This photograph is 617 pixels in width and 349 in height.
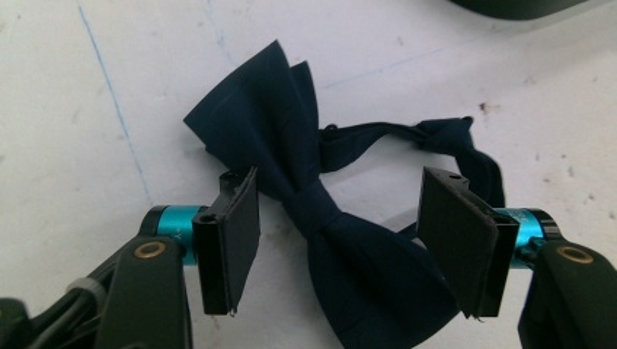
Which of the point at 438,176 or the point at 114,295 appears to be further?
the point at 438,176

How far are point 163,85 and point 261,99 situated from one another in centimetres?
5.8

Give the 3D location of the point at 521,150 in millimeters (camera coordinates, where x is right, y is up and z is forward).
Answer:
(114, 13, 168)

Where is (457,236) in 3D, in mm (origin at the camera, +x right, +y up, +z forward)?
(38, -16, 81)

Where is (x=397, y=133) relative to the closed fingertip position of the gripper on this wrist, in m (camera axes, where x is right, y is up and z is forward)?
(0.032, 0.027, 0.035)

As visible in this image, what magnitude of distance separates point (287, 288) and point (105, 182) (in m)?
0.09

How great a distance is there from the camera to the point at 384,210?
145 millimetres

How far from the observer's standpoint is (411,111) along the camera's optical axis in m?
0.16

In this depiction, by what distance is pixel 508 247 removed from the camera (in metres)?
0.07

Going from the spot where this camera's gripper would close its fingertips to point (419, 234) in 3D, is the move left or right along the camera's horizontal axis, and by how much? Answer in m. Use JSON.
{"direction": "right", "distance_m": 0.027}

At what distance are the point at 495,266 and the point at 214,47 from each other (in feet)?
0.47

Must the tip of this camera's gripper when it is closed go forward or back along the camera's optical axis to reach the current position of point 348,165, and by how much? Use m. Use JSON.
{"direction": "forward", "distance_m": 0.033}

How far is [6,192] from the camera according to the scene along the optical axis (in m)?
0.12

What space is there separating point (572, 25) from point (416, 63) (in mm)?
120

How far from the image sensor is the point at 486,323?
0.459ft

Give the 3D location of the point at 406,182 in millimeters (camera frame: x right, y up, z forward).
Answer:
(47, -4, 151)

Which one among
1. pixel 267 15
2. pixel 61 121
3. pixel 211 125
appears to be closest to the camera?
pixel 211 125

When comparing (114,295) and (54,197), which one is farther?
(54,197)

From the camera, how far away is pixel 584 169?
17.3cm

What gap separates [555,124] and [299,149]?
0.16 m

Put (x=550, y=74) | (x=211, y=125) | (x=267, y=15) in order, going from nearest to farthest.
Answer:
1. (x=211, y=125)
2. (x=267, y=15)
3. (x=550, y=74)

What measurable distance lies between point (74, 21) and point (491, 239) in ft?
0.60

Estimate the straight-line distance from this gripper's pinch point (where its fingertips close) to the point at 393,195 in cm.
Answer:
4.6

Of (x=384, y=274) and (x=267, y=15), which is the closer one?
(x=384, y=274)

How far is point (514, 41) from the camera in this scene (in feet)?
0.62

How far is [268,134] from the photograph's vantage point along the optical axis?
0.342 feet

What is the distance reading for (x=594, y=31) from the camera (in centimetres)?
20.4
